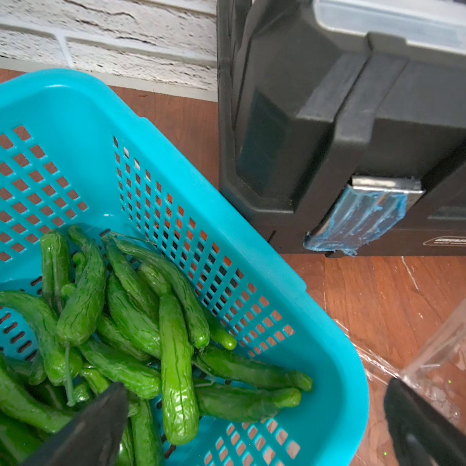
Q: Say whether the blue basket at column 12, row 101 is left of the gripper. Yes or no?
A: Yes.
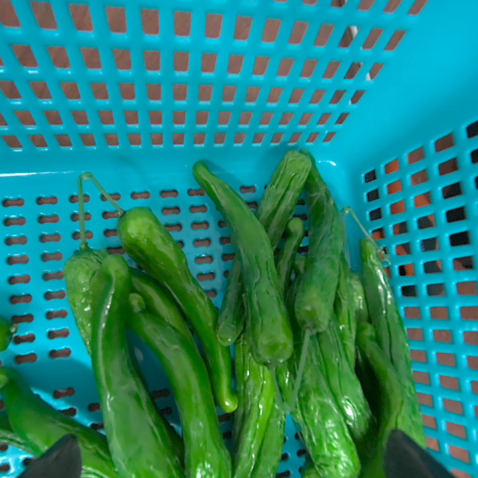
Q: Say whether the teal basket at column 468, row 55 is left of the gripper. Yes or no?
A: No.
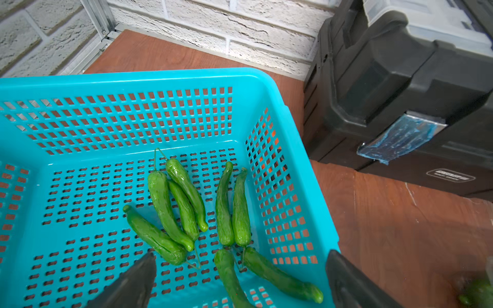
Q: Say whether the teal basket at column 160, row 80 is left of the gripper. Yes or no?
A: Yes.
